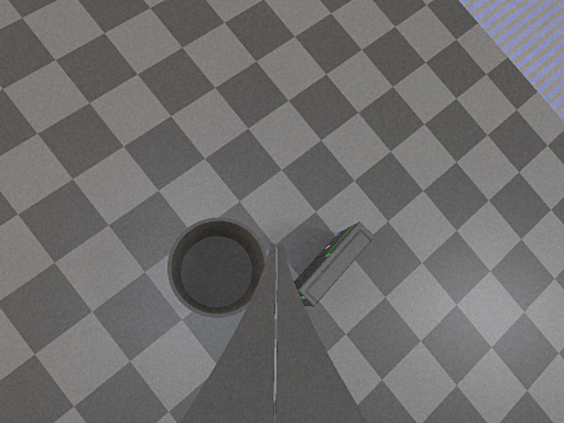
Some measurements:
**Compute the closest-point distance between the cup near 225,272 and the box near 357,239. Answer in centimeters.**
2.0

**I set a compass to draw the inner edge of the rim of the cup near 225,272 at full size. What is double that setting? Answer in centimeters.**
5.5

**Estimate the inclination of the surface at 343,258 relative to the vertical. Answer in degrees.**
90

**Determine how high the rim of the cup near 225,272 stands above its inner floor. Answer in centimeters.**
3.8

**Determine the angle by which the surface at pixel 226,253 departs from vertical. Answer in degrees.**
90

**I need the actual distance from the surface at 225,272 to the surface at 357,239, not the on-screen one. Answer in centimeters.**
9.1

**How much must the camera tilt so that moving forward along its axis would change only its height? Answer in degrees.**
16

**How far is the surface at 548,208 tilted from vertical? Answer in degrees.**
90

